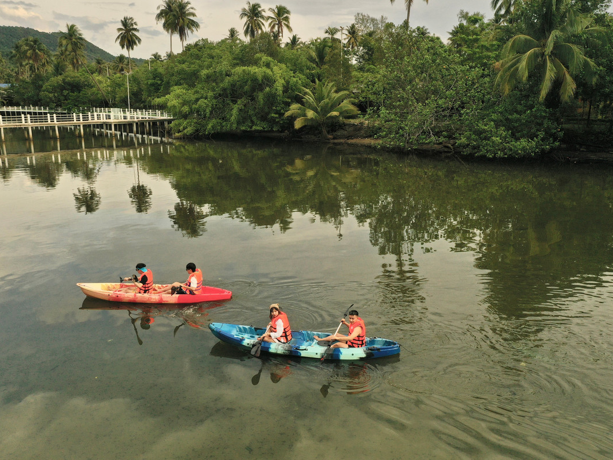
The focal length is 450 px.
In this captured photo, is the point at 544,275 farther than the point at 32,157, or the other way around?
the point at 32,157

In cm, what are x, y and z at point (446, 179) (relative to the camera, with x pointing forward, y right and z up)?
(2662, 827, 300)

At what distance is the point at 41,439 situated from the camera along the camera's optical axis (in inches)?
268

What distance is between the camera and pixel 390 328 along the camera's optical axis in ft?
31.8

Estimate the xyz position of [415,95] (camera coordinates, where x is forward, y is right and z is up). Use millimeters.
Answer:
(35862, 8656, 10658)

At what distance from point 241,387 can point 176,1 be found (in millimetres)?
71000

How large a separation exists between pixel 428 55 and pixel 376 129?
8084 mm

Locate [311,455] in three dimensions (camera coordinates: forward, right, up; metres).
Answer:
(6.45, 0.08, -3.21)

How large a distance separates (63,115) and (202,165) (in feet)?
159

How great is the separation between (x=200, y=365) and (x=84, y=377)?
6.87 ft

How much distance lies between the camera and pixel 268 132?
178 ft

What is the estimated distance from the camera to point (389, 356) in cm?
869

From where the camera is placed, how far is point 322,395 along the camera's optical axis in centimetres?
778

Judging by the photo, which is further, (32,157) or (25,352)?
(32,157)

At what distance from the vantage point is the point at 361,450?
6495 millimetres

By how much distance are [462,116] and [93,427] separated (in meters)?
32.6

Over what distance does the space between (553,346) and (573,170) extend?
24.6 m

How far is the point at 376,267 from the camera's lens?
42.9ft

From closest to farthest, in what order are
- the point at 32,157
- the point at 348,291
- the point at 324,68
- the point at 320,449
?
the point at 320,449 → the point at 348,291 → the point at 32,157 → the point at 324,68

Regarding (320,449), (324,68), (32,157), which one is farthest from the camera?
(324,68)

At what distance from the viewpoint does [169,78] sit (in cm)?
5764

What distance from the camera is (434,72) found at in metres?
34.8
